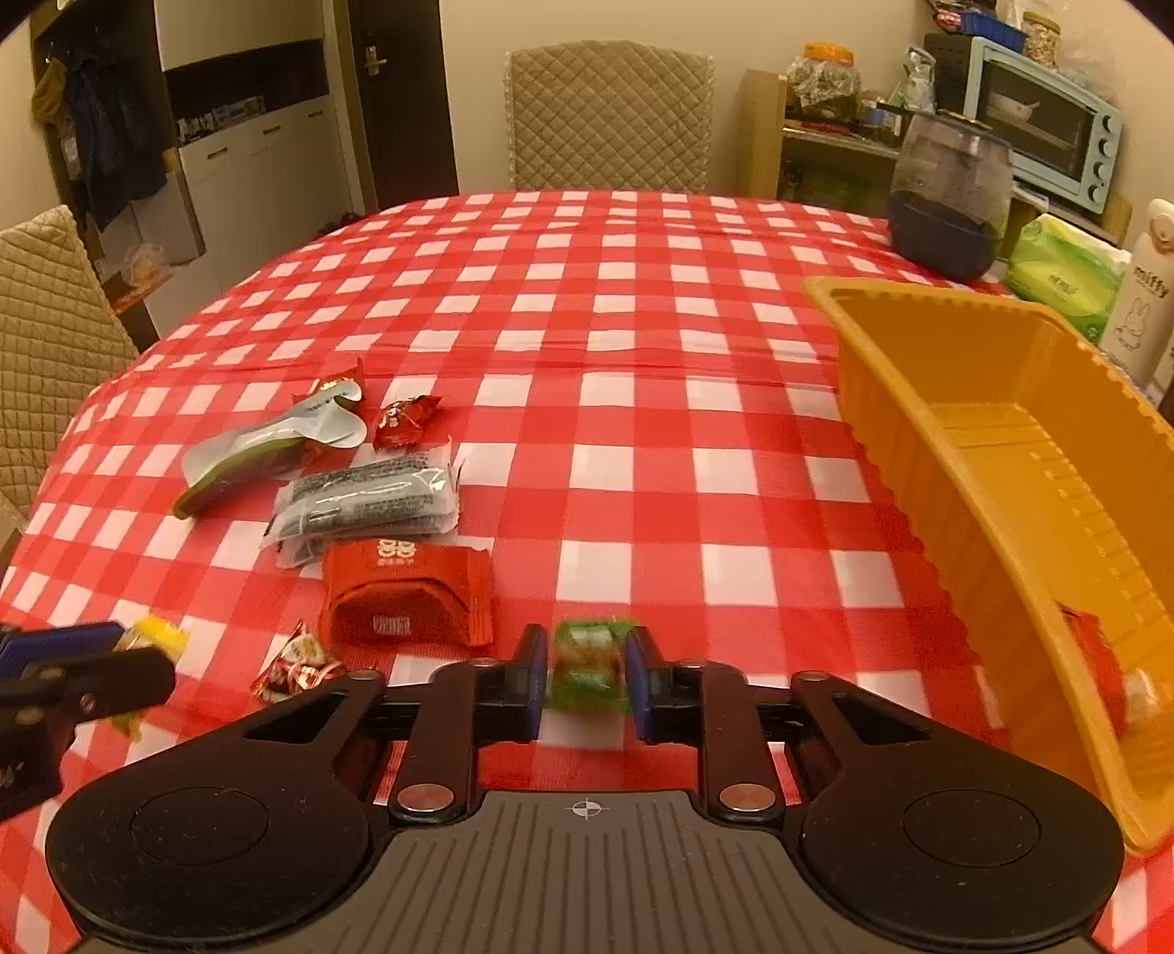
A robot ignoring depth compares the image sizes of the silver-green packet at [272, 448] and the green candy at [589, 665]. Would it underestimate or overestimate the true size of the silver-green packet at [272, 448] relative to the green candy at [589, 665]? underestimate
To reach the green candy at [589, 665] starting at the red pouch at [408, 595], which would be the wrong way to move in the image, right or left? left
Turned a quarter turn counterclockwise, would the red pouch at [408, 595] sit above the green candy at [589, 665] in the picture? no
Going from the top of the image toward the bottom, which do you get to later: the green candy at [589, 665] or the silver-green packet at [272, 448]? the green candy
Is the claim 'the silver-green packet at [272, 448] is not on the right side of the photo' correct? yes
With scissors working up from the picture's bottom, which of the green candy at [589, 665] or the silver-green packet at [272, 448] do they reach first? the green candy
